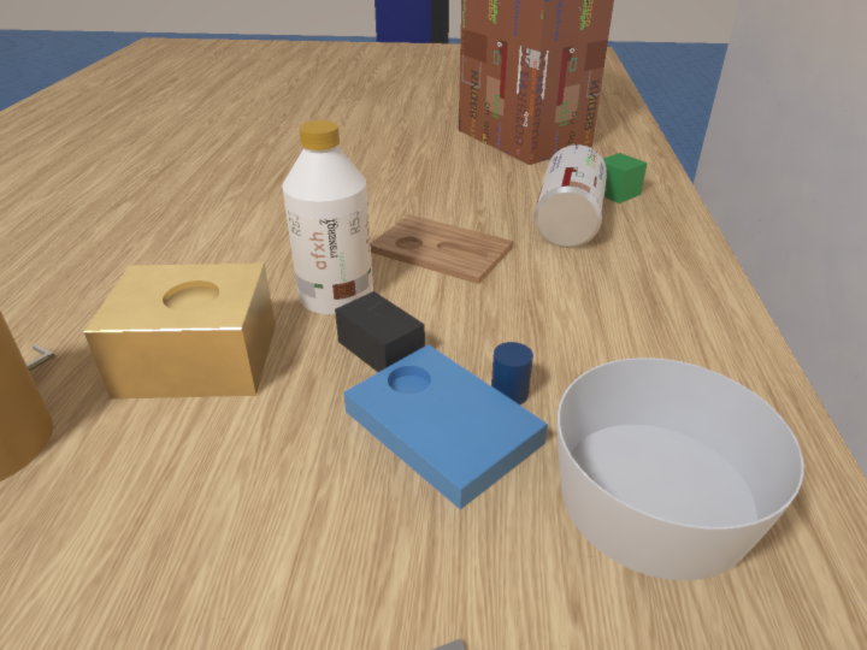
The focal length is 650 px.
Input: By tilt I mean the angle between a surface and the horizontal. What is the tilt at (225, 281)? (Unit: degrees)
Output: Roughly 0 deg.
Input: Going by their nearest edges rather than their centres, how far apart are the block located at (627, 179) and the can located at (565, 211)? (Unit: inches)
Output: Roughly 0.6 inches.
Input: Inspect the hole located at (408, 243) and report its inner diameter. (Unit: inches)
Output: Roughly 1.1 inches.
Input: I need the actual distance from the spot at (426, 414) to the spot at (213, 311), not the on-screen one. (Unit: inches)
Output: Roughly 6.6 inches.
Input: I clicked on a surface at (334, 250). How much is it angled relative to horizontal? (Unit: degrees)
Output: Roughly 90 deg.
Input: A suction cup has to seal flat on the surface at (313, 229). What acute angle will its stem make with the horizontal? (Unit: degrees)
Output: Roughly 0 deg.
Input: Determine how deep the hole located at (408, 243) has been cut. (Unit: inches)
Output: Roughly 0.2 inches.
